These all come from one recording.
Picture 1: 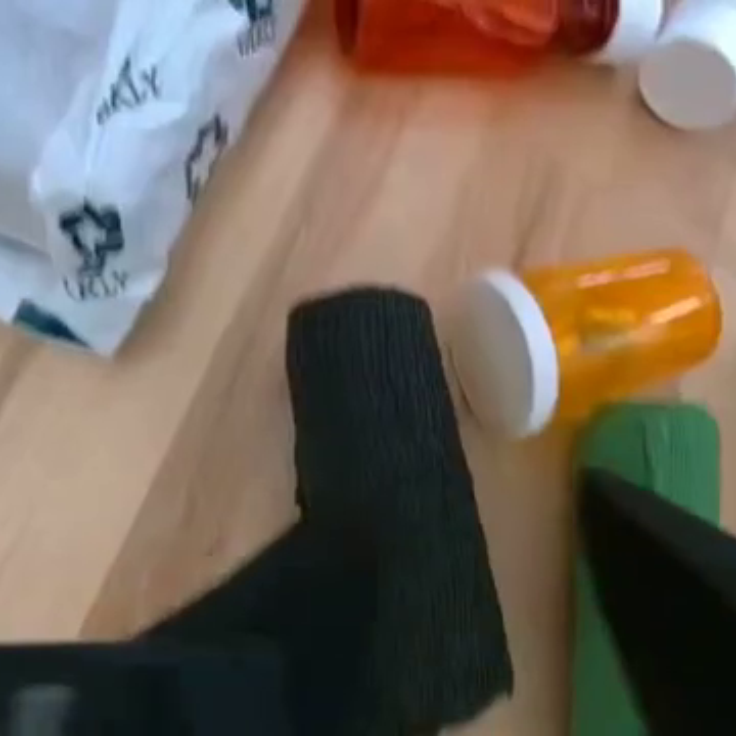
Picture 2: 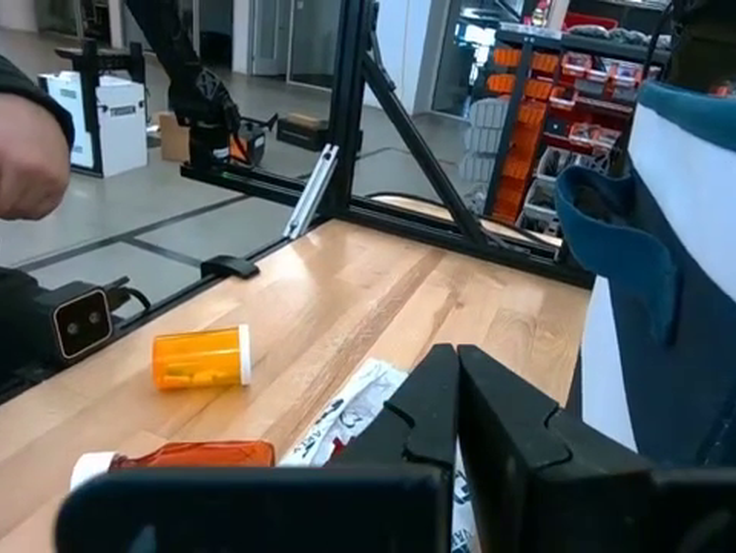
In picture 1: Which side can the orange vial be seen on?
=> Right
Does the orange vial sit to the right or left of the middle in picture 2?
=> Left
